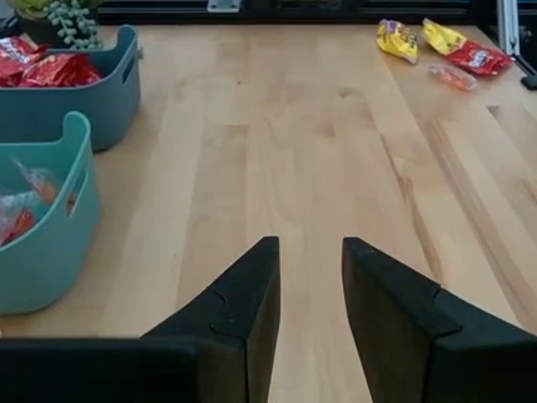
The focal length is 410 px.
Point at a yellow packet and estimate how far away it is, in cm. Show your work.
Location: (397, 41)
Endpoints: (377, 30), (417, 48)
Apparent size = √((417 − 377)² + (48 − 30)²) = 44 px
Real size ≈ 6.5 cm
Distance = focal length × real size / apparent size = 410 × 6.5 / 44 = 60.6 cm
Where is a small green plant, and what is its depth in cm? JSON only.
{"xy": [30, 0], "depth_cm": 50.4}
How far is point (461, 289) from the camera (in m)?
0.292
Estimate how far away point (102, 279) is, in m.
0.292
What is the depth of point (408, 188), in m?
0.371
